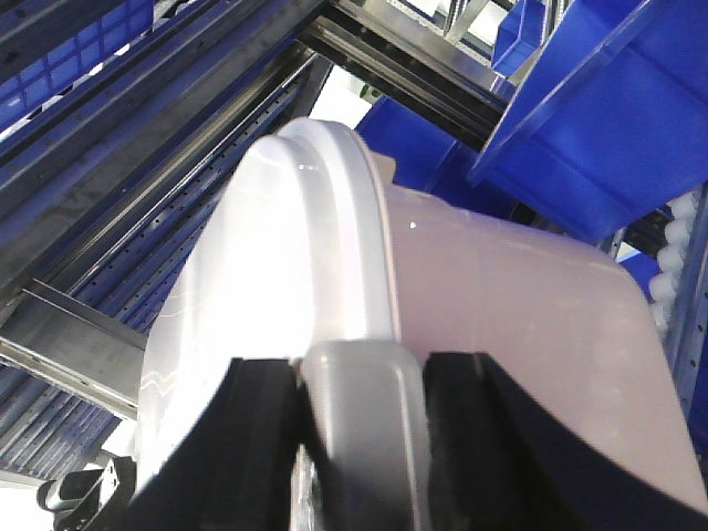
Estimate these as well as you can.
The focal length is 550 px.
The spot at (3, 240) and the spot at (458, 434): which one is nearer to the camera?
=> the spot at (458, 434)
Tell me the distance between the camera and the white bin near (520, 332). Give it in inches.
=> ~6.0 inches
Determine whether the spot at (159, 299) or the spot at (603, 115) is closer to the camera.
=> the spot at (603, 115)
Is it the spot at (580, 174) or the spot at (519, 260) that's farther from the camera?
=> the spot at (580, 174)
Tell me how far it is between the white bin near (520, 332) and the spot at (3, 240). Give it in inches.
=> ~17.0 inches
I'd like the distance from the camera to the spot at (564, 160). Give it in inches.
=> ~21.2 inches
